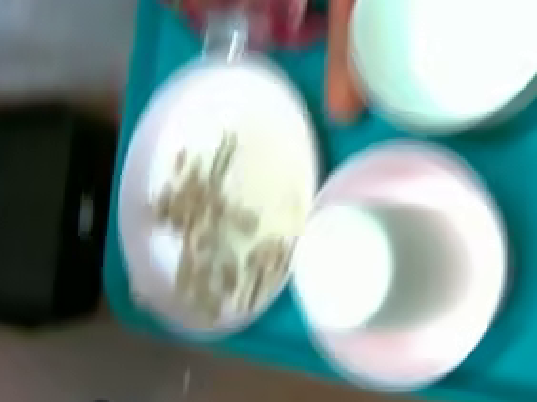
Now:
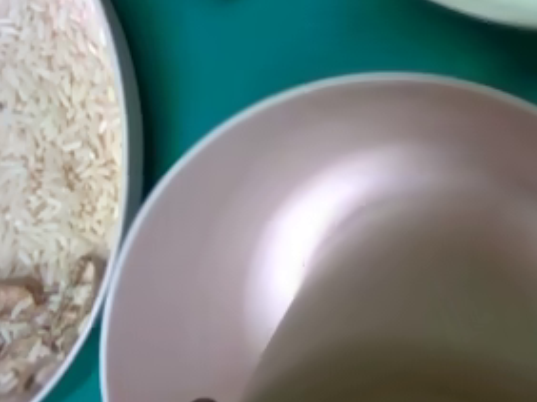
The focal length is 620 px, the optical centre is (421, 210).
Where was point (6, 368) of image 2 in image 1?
[264, 288]
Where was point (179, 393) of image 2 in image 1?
hidden
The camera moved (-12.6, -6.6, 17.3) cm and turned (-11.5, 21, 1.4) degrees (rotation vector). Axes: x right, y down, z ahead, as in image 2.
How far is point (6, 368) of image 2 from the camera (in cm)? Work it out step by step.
In image 1: (264, 288)
Lens distortion: small
With the camera's turn undone = (264, 288) rotated by (11.5, -21, -1.4) degrees = (-14, 172)
Disparity in y = 172 - 368 = -196 px
Pixels from centre = 172 - 210 = -38 px
Depth = (focal length × move down - pixels from centre × move ahead) / disparity = (620 × (-6.6) - (-38) × 17.3) / (-196) = (-4092 - (-657.4)) / (-196) = -3434.6 / (-196) = 17.5 cm
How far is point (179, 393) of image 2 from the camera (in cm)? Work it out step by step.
In image 1: hidden, so can't triangulate
Depth ≈ 13.7 cm
